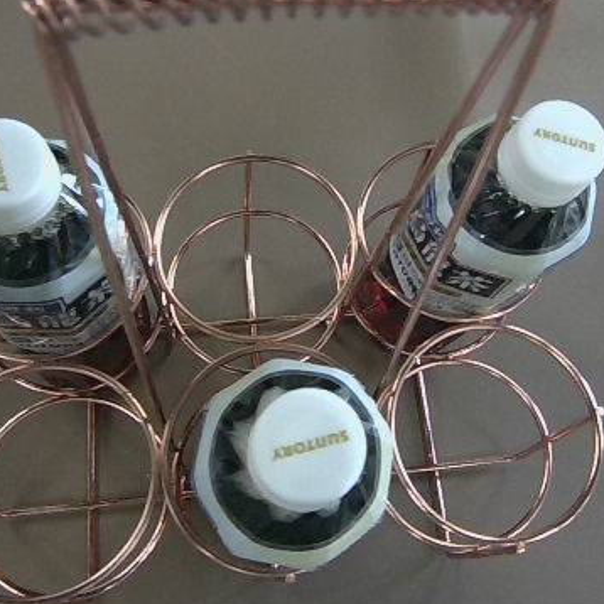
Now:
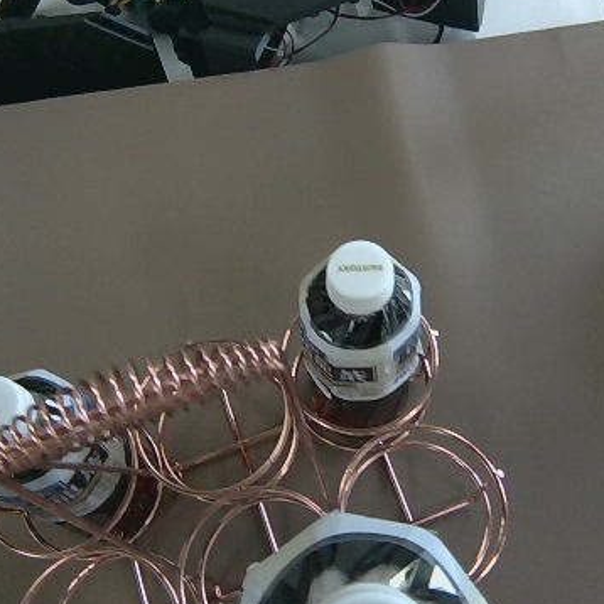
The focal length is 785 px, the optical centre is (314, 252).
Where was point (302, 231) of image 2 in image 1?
[327, 108]
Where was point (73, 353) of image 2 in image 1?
hidden
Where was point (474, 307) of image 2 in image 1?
hidden
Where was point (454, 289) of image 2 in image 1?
hidden
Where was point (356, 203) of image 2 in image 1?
[394, 87]
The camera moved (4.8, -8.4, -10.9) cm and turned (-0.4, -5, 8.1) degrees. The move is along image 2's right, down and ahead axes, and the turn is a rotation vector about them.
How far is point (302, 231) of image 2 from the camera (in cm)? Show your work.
In image 1: (327, 108)
Lens distortion: small
With the camera's turn undone = (327, 108) rotated by (0.4, 5, -8.1) degrees = (375, 96)
Shift in y = 96 - 231 = -135 px
Pixels from centre = 96 - 252 = -156 px
Depth = (focal length × move down - pixels from centre × move ahead) / shift = (785 × (-8.4) - (-156) × (-10.9)) / (-135) = (-6594 - 1700.4) / (-135) = -8294.4 / (-135) = 61.4 cm
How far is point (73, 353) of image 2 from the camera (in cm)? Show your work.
In image 1: hidden, so can't triangulate
Depth by eye ≈ 58.5 cm
